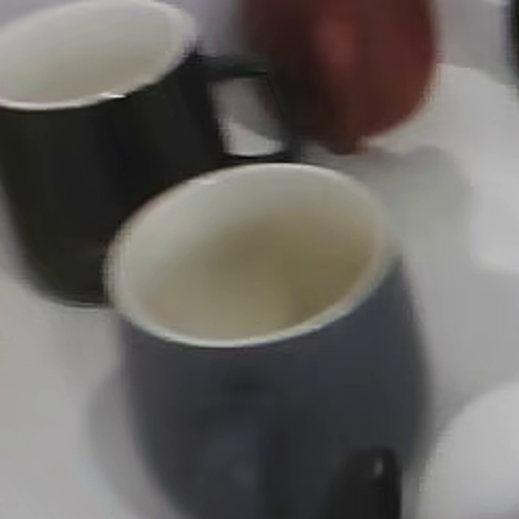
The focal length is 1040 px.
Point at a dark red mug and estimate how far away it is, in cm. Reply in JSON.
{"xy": [342, 15], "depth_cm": 43.0}
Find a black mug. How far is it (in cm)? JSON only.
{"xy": [75, 151], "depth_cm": 36.2}
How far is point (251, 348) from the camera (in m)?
0.26
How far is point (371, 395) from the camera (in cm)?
28.4
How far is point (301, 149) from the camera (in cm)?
43.9
